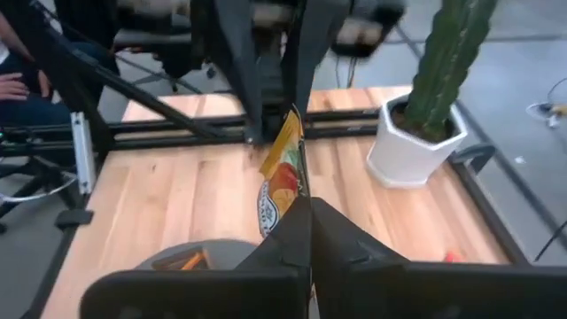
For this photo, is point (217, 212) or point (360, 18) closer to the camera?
point (360, 18)
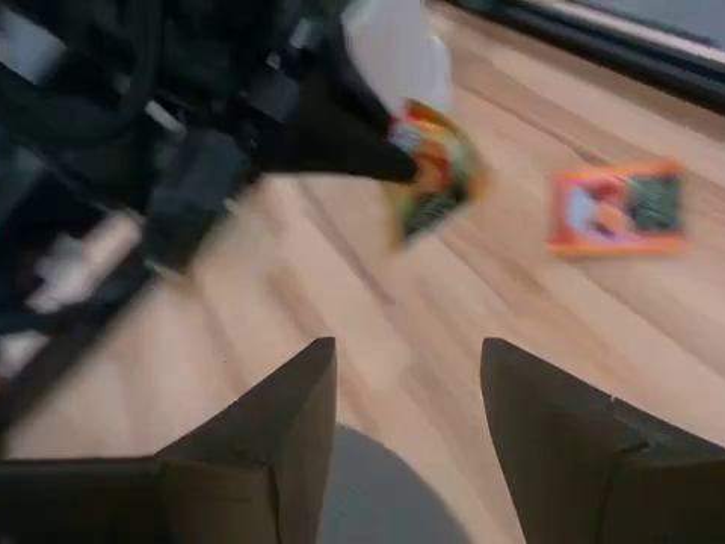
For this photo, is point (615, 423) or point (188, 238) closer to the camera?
point (615, 423)
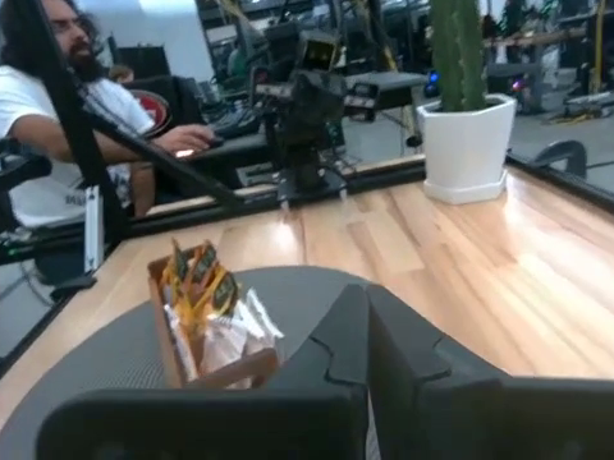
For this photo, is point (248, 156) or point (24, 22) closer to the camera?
point (24, 22)
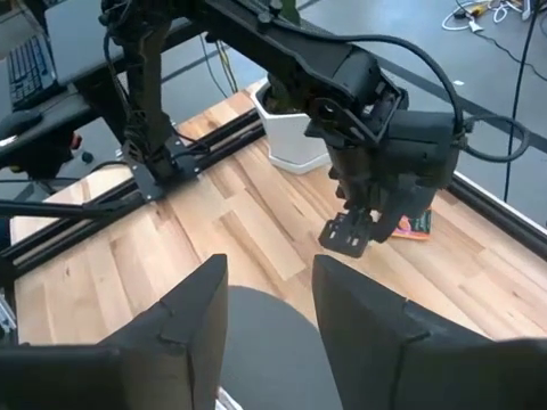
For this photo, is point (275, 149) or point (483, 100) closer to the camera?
point (275, 149)
